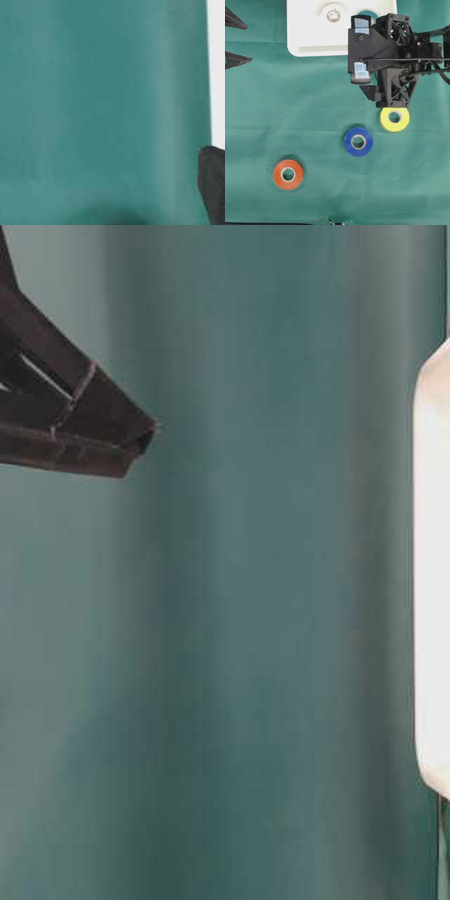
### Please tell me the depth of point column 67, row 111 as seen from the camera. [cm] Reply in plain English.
The distance from the camera to point column 67, row 111 comes out to 39.1 centimetres.

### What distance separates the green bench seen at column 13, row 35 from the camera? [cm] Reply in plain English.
The green bench seen at column 13, row 35 sits 38.5 centimetres from the camera.

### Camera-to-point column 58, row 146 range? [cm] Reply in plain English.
Point column 58, row 146 sits 39.0 centimetres from the camera.

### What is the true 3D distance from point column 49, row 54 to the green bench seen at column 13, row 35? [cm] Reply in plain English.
The distance of point column 49, row 54 from the green bench seen at column 13, row 35 is about 2.1 centimetres.

